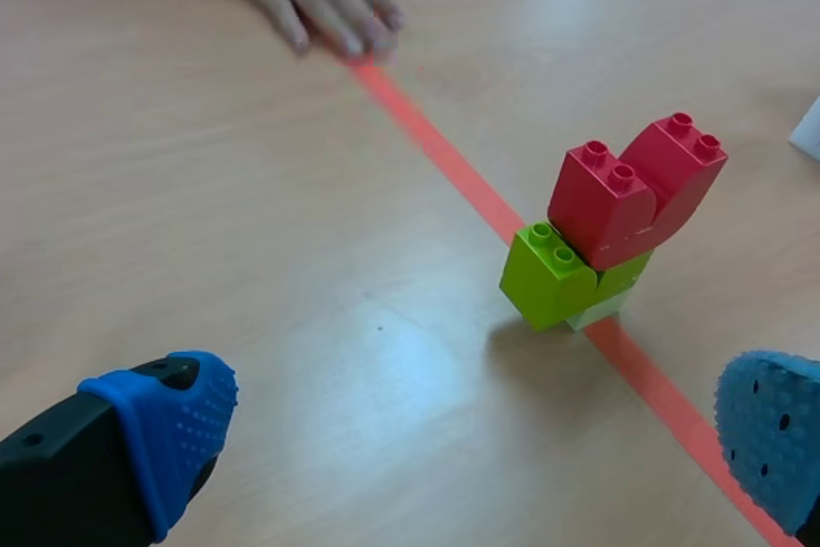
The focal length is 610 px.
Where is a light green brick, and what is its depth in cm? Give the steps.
Position in the image: (549, 284)
Opposite edges: (511, 244), (576, 313)
Apparent size = sqrt((576 - 511)^2 + (313 - 244)^2) = 95 px
Actual size: about 4.4 cm
Depth = focal length * actual size / apparent size = 610 * 4.4 / 95 = 28.3 cm
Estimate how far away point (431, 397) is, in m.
0.28
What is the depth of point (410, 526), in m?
0.24
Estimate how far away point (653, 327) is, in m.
0.31
